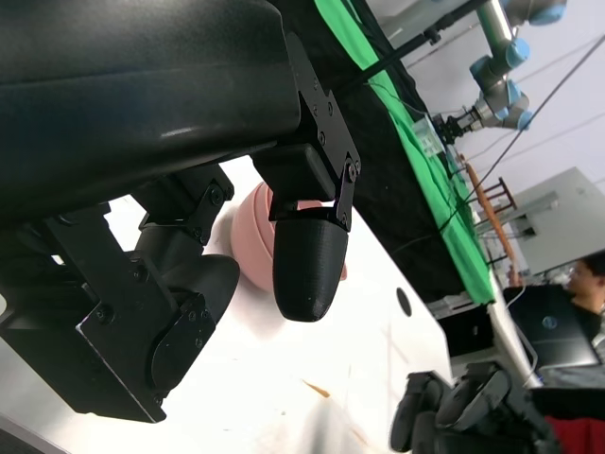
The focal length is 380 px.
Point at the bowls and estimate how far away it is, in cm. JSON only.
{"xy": [248, 233], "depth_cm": 32.4}
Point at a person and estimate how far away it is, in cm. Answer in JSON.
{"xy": [586, 284], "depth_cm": 144.1}
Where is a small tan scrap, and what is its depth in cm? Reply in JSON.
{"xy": [317, 390], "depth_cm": 37.6}
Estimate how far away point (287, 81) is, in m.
0.087
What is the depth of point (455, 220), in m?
1.103
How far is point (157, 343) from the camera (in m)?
0.088
